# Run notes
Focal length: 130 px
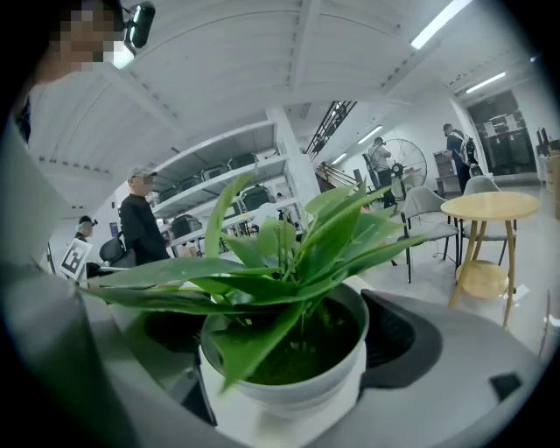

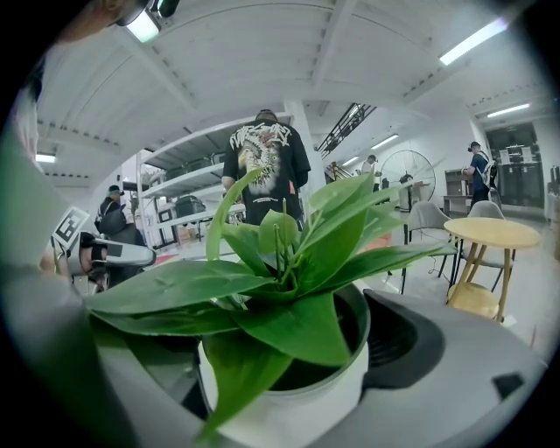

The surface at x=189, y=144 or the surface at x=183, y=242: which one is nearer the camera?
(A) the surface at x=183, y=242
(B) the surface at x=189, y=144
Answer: B
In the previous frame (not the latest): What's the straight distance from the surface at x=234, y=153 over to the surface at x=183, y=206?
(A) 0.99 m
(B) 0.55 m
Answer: A
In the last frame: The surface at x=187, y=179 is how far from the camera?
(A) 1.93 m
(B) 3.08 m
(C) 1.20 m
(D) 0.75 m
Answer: C
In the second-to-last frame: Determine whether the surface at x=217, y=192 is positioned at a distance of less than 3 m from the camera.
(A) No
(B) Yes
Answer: B
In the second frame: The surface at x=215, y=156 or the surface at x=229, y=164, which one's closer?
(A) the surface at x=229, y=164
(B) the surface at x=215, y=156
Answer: A
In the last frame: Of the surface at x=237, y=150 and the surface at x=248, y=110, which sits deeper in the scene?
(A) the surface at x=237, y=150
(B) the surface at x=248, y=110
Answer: B
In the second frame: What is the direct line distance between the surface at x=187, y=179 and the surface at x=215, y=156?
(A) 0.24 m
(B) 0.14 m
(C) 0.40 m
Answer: C
